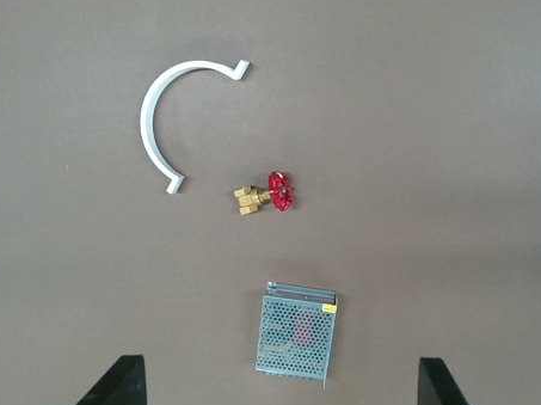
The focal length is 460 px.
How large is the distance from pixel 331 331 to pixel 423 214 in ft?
0.661

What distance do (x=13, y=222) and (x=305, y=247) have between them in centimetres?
41.8

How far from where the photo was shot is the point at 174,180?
2.060 ft

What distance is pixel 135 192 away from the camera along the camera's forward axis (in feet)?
2.165

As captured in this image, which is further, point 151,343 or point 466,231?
point 151,343

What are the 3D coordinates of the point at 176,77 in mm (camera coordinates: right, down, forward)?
(-124, -166, 626)

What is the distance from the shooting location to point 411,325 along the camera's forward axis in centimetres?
63.7

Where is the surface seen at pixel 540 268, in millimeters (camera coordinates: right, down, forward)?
(370, 90, 602)

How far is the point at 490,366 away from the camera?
63.1cm

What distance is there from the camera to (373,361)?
65.2 centimetres

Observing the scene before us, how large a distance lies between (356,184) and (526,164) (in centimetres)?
22.6

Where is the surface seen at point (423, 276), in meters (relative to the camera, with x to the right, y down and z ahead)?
(0.212, 0.103, 0.625)

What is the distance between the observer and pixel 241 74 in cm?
60.3

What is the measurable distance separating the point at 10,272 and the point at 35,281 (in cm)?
3.9

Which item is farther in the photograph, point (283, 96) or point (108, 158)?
point (108, 158)

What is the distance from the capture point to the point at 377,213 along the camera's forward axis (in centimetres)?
62.0

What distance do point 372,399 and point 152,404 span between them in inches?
12.97

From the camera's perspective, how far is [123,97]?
64.1cm

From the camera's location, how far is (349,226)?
2.059ft

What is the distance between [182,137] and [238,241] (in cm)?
16.1
